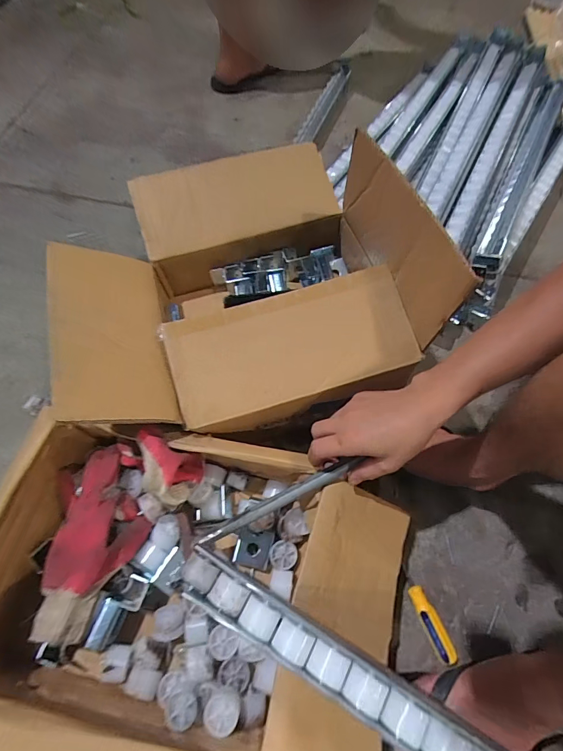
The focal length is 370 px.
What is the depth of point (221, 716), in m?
0.369
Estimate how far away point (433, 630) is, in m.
0.456
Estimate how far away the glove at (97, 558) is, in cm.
44.6
